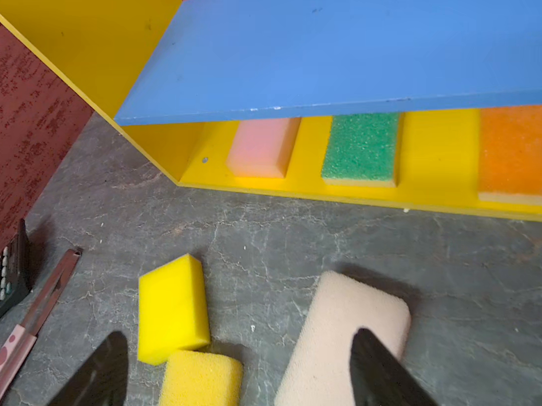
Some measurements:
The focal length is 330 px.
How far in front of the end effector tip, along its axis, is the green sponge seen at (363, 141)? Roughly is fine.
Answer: Still 25 centimetres.
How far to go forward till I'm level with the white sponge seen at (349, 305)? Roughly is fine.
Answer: Roughly 13 centimetres.
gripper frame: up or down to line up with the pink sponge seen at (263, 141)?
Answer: For pointing at the pink sponge seen at (263, 141), the required vertical shift in gripper coordinates is down.
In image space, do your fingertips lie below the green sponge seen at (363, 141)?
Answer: Yes.
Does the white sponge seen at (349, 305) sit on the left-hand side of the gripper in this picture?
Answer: no
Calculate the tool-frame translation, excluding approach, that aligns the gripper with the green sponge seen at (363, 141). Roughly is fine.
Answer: To center the green sponge seen at (363, 141) on the tool axis, the gripper moves 14 centimetres right and 5 centimetres down.
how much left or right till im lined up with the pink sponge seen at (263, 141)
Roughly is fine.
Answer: My estimate is 4 centimetres right.
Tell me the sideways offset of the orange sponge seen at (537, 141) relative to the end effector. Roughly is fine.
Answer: Should be 24 centimetres right.
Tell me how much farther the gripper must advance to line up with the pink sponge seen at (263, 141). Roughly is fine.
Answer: Close to 30 centimetres.
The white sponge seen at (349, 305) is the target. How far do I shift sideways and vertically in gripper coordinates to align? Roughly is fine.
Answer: It's 10 centimetres right and 13 centimetres down in the gripper's frame.
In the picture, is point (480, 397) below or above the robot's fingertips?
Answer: Point (480, 397) appears below the robot's fingertips in the picture.
